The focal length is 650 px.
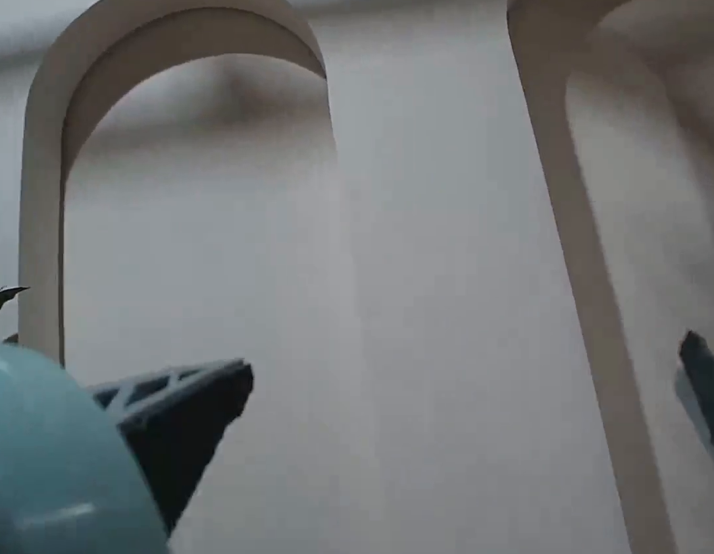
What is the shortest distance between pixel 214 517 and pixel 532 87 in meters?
1.414

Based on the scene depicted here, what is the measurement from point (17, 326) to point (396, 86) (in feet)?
3.524

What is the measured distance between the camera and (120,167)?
5.986 ft

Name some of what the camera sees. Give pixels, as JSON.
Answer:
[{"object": "loop handle", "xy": [51, 504]}]

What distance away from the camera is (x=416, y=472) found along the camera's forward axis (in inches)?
55.20

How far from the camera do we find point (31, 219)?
1.653 m

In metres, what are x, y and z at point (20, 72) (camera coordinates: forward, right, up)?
(1.701, -0.918, 0.529)

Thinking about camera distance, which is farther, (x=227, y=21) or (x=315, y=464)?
(x=227, y=21)

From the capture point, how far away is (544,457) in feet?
4.527

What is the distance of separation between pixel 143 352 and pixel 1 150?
2.066ft

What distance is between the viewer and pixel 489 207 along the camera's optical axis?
1.506 metres

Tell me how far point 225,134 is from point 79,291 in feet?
1.864

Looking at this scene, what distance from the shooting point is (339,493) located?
158.7cm

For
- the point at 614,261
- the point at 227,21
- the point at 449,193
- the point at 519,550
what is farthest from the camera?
the point at 227,21

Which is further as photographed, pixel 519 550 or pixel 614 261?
pixel 614 261

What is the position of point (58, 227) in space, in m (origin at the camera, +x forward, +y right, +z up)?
(1.780, -0.813, 0.123)

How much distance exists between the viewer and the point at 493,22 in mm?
1619

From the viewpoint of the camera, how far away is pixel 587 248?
5.453 feet
